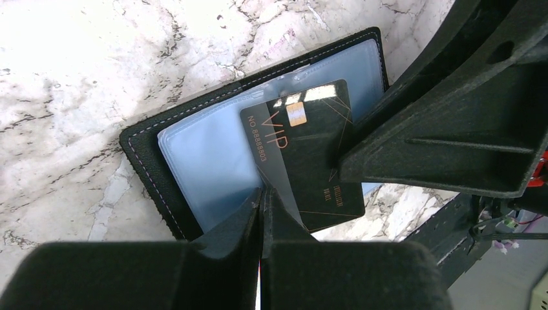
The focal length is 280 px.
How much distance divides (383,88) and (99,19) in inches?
5.87

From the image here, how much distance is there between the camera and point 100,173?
114 millimetres

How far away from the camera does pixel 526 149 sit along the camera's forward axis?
0.115 metres

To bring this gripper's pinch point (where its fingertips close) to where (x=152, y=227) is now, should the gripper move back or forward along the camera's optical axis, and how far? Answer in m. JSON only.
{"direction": "back", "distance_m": 0.018}

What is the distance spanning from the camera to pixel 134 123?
0.382ft

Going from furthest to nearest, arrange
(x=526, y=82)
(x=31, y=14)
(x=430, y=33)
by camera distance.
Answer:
(x=430, y=33) > (x=526, y=82) > (x=31, y=14)

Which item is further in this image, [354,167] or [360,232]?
[360,232]

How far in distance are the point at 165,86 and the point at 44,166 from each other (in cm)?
5.4

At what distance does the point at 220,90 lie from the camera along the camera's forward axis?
12.7 centimetres

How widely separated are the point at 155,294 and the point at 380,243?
0.087ft

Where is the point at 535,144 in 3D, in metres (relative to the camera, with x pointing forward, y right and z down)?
(0.114, 0.106, -0.006)

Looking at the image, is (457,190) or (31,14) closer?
(31,14)

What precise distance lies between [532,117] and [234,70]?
0.422 feet

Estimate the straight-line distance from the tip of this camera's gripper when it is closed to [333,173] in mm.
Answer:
39

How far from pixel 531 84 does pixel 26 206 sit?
20.3cm

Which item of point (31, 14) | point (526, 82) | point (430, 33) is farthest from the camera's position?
point (430, 33)

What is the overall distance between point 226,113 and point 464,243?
33.4 centimetres

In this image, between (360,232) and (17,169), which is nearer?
(17,169)

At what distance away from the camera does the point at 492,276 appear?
41.2cm

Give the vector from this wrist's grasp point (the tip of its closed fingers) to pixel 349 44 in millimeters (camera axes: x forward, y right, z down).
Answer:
(6, 48, -82)

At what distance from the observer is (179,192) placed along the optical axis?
0.126m

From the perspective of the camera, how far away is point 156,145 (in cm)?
11.7

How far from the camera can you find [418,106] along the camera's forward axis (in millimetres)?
121

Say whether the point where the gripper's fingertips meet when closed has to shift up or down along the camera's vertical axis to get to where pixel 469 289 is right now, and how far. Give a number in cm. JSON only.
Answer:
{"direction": "down", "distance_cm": 15.9}

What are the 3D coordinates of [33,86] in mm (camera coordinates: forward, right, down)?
(97, -85, -25)

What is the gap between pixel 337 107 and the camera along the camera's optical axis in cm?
14.1

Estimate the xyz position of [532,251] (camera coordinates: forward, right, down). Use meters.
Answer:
(0.490, 0.452, 0.164)
